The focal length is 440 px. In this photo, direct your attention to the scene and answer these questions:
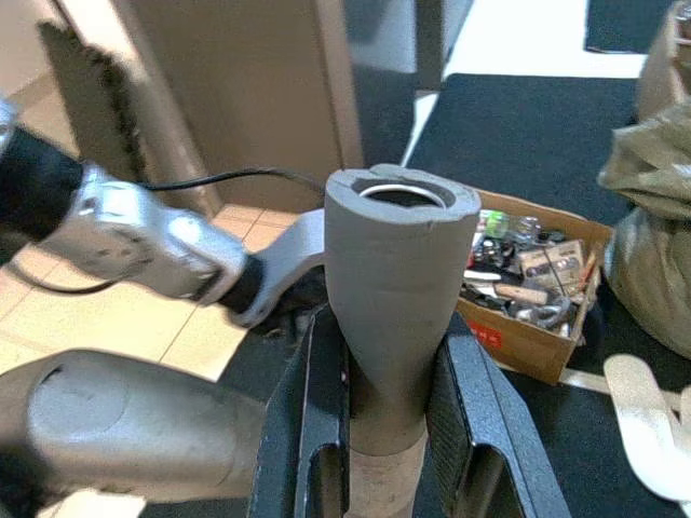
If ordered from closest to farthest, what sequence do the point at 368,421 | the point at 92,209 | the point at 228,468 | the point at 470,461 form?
1. the point at 470,461
2. the point at 368,421
3. the point at 92,209
4. the point at 228,468

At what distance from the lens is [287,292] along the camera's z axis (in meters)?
0.326

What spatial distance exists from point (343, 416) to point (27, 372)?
0.312 metres

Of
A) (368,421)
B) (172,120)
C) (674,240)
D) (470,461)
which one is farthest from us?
(172,120)

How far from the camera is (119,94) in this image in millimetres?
1058

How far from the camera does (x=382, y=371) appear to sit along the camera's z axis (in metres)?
0.080

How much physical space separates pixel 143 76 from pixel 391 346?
1.226 m

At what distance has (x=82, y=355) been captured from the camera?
12.28 inches

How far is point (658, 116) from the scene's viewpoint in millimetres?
770

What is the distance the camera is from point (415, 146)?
1.510 metres

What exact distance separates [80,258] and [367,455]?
0.244m

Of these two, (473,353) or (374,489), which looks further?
(374,489)

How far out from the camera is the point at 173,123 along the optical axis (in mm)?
1202

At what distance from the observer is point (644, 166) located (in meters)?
0.795

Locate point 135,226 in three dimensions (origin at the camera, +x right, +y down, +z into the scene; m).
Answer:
(-0.129, -0.016, 0.269)

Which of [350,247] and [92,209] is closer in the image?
[350,247]

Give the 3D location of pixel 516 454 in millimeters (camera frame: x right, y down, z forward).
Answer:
(25, 30, 64)

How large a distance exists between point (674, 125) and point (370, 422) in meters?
0.893

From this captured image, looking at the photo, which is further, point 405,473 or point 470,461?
point 405,473

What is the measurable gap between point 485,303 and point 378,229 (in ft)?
2.984

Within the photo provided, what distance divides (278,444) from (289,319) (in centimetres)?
28.9

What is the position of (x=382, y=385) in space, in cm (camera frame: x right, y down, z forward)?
(0.7, 2.5, 8.2)

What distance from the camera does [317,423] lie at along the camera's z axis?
2.60 inches
